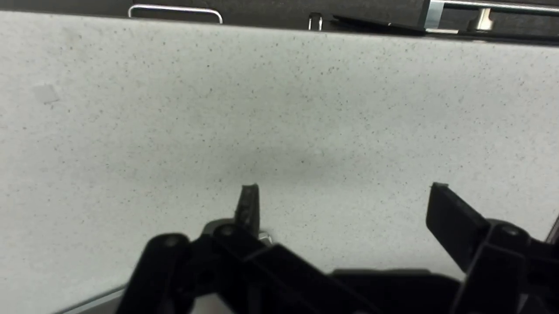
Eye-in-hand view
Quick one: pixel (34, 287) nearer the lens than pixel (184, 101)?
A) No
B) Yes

A

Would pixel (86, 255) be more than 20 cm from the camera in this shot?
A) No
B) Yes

B

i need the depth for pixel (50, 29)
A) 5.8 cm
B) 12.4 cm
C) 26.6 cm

C

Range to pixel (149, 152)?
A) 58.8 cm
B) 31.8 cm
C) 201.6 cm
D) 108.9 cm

B

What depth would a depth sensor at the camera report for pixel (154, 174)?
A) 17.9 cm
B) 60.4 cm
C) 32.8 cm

C

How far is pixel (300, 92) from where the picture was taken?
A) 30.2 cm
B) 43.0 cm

A

